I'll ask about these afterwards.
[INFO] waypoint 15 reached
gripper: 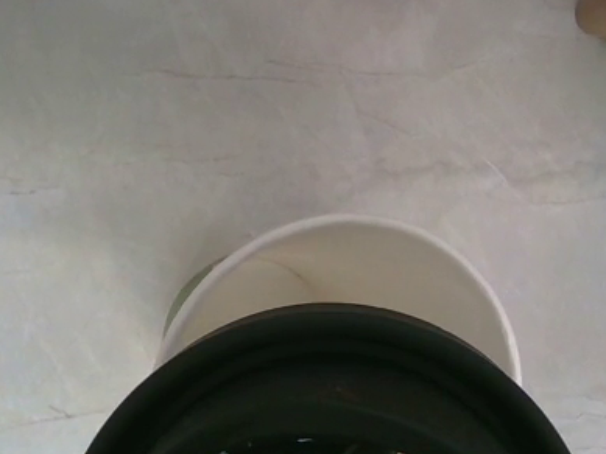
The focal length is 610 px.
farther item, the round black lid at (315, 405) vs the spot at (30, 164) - The spot at (30, 164)
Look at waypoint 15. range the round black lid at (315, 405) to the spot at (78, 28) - 187 mm
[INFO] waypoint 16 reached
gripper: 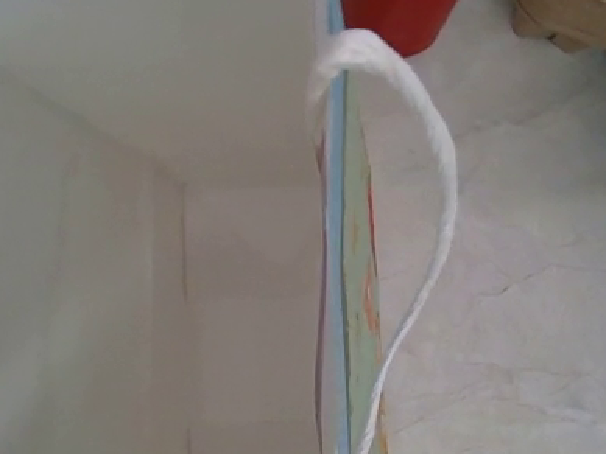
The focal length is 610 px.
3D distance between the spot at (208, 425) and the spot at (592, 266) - 312 mm
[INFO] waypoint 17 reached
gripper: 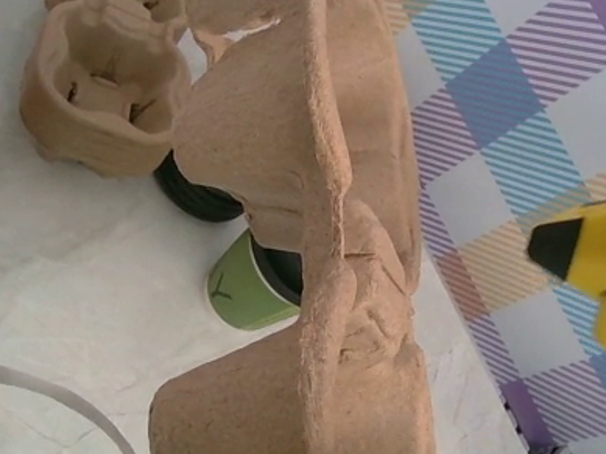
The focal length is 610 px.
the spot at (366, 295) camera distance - 125 mm
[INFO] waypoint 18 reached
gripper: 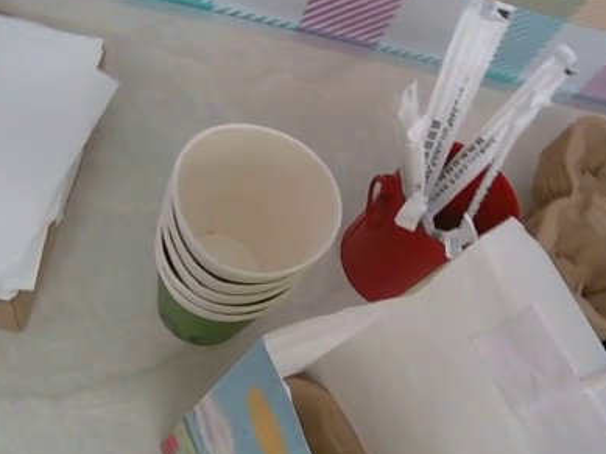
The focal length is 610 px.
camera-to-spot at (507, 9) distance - 405 mm
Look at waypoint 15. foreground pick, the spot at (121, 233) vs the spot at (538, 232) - The spot at (121, 233)
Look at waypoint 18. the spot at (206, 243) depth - 403 mm
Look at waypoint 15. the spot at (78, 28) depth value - 220 mm
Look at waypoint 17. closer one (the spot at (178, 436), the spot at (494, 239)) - The spot at (178, 436)
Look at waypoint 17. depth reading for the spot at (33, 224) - 438 mm
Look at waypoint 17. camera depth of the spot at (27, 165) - 456 mm
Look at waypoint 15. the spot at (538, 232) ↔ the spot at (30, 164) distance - 213 mm
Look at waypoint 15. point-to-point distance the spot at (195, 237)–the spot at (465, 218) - 116 mm
